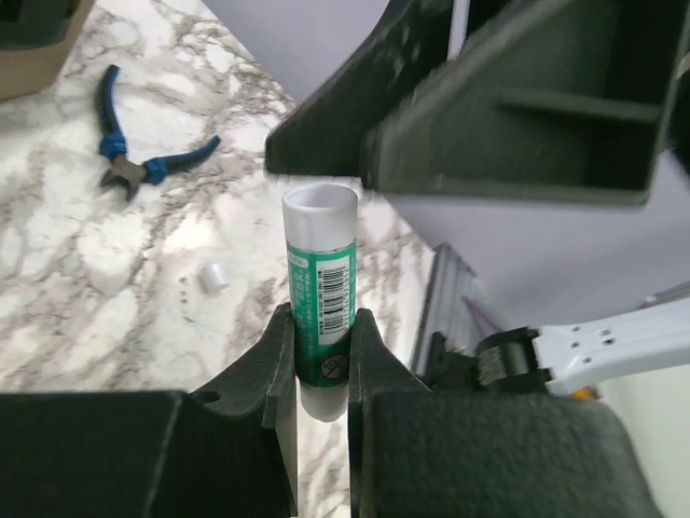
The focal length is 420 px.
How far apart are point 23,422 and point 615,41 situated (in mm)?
143

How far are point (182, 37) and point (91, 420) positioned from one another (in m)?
0.597

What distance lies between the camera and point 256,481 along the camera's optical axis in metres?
0.056

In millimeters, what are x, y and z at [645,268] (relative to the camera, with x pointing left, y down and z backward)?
(-482, 6, -679)

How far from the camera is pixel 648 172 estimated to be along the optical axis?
109 millimetres

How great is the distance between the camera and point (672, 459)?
83.10 inches

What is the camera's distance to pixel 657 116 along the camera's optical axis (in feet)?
0.347

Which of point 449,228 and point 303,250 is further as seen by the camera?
point 449,228

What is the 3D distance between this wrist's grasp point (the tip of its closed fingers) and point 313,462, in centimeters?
5.8

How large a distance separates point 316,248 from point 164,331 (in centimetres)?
27.2

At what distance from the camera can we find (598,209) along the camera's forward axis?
64.5 cm

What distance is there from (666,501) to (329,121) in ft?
8.948

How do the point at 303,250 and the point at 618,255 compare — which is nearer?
the point at 303,250

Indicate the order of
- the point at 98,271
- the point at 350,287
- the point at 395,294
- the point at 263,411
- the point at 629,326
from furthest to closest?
the point at 395,294, the point at 629,326, the point at 98,271, the point at 350,287, the point at 263,411

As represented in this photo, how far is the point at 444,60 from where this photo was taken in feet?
0.519

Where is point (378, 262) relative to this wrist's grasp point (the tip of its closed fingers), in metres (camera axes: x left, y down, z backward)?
(-0.049, -0.021, -0.445)

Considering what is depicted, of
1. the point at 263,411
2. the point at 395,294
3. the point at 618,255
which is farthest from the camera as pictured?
the point at 618,255

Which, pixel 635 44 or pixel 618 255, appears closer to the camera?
pixel 635 44

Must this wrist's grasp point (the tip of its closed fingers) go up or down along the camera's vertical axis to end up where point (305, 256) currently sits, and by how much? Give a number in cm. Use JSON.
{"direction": "up", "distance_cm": 2.1}

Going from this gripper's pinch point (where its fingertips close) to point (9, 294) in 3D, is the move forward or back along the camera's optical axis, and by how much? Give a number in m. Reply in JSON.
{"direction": "forward", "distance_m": 0.123}

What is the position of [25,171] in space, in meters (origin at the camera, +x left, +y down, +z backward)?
(0.243, -0.070, -0.314)

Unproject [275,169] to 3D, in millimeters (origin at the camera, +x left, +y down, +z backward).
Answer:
(23, -30, -133)

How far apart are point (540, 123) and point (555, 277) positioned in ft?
2.327

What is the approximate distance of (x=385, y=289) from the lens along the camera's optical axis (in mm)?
574

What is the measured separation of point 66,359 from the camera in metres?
0.277

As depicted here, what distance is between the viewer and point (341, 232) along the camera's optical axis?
106 millimetres

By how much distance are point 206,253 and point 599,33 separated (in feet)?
1.155
